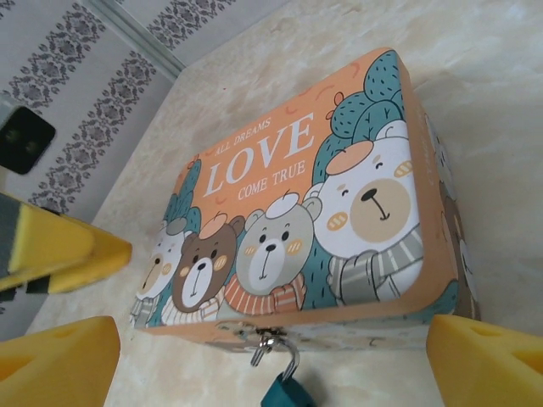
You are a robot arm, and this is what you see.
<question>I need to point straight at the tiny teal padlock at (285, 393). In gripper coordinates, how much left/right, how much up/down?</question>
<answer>0.6cm right, 7.9cm down</answer>
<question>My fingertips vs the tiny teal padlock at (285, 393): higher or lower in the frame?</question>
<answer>higher</answer>
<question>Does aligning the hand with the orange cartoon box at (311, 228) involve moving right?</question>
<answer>yes</answer>
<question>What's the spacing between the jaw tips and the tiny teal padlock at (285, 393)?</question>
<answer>8.7cm</answer>
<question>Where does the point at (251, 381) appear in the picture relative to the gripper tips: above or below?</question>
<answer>below</answer>
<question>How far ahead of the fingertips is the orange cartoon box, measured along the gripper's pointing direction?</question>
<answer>4.8cm</answer>
